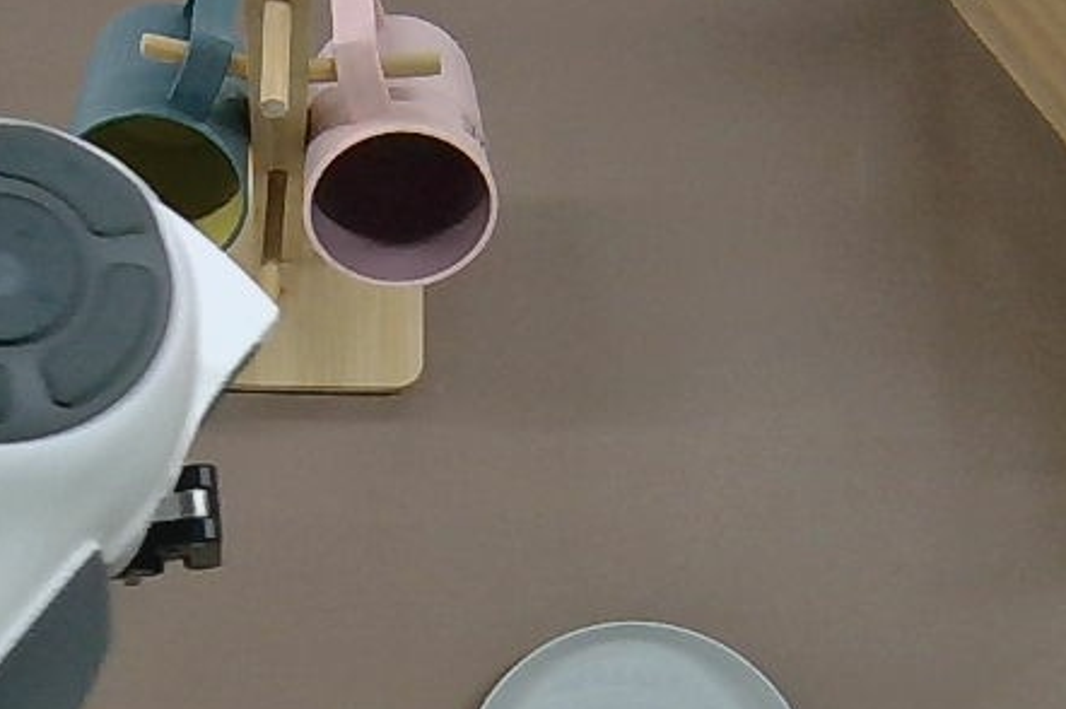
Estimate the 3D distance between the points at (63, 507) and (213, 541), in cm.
23.8
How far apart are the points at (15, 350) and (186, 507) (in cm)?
25.5
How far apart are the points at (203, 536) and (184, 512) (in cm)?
1.1
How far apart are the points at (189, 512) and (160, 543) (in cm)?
5.2
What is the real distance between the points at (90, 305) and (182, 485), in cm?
25.1
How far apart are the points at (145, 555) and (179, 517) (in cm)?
4.7
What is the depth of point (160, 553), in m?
0.605
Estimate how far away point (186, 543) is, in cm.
56.3
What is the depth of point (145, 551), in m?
0.605
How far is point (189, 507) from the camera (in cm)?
55.7
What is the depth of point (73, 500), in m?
0.324
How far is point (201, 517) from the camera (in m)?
0.557
